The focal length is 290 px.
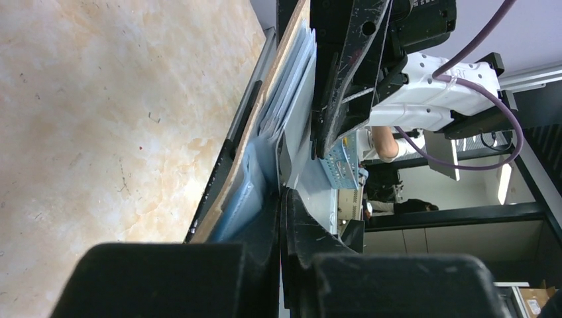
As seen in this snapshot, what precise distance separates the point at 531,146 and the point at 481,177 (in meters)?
0.800

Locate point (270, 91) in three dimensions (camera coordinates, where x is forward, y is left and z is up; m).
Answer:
(0.110, 0.006, 0.026)

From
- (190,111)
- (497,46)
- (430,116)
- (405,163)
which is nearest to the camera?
(190,111)

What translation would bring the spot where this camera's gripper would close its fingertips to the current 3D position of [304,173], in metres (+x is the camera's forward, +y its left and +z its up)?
(0.562, -0.047, -0.017)

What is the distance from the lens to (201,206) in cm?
34.7

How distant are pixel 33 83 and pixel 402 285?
261mm

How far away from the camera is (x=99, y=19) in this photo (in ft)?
0.834

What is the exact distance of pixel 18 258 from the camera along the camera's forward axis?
0.575 ft

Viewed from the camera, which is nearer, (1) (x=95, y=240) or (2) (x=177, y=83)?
(1) (x=95, y=240)

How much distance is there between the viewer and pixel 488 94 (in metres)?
0.385

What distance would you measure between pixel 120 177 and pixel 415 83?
338mm

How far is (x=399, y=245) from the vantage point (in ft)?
14.393

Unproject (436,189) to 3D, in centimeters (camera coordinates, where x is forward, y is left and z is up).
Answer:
(443.1, -234.5, -47.9)

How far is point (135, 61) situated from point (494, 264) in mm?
5095

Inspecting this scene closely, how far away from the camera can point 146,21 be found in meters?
0.307

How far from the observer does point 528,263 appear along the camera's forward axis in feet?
12.717

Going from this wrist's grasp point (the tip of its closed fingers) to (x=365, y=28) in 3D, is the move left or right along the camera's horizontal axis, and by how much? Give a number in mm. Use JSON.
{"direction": "right", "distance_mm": 46}

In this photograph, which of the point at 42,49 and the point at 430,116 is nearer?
the point at 42,49

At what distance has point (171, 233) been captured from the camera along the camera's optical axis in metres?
0.294

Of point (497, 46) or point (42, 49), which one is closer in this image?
point (42, 49)

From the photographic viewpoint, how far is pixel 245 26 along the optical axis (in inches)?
21.36

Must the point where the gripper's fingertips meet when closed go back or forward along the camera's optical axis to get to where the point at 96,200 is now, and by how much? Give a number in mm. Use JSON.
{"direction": "forward", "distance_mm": 77}

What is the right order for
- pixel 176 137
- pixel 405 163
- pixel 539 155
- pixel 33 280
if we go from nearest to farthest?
pixel 33 280 < pixel 176 137 < pixel 539 155 < pixel 405 163

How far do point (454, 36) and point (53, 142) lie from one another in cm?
72.3

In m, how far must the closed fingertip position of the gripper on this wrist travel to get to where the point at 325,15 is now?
0.113

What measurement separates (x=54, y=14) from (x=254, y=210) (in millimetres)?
240

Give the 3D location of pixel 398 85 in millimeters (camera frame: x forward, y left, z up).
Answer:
(332, -131, 86)
